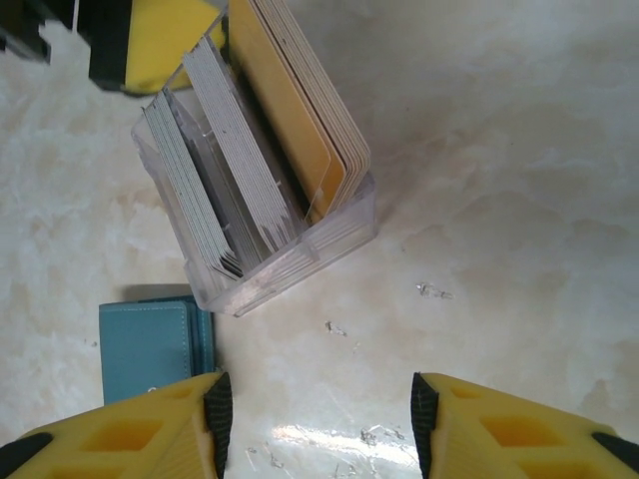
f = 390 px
The camera depth at the surface at column 173, row 410 is 7.2 centimeters.
The surface at column 598, row 28 is at a depth of 16.0 centimeters.
The distance from the camera to the surface at column 475, row 124 comes out to 17.7 centimeters.
The camera sees the surface at column 34, row 239 at a depth of 30.3 centimeters.
In this image, the depth of the surface at column 385, row 62 is roughly 19.5 centimeters.
The distance from the camera to the surface at column 166, row 337 minus the distance to the surface at column 589, row 329 comes out to 6.7 centimeters.
